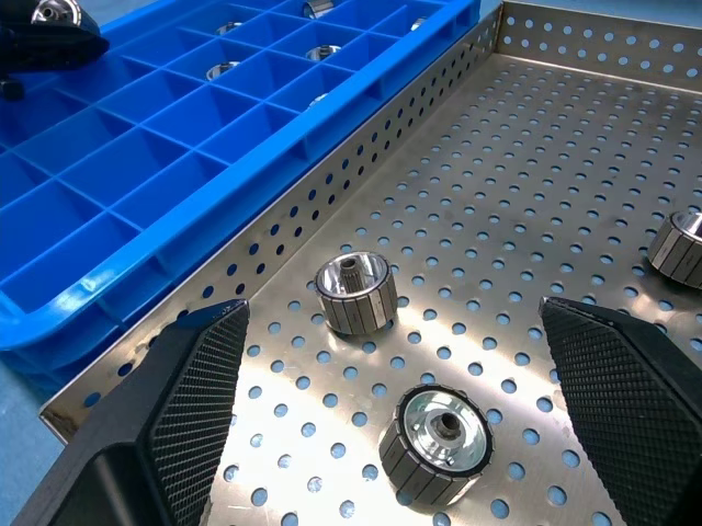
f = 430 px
Question: What's farther from the viewpoint: the point at <327, 500> or the steel tray seen at <572, 163>?
Answer: The steel tray seen at <572, 163> is the farther one.

Question: Depth-wise, the point at <117, 329> or the point at <267, 367>: which comes first?
Answer: It's the point at <117, 329>.

Question: Determine the distance from the point at <563, 462> to the point at <278, 381>. Measure in millimetres. A rough figure will do.
Answer: I get 125 mm.

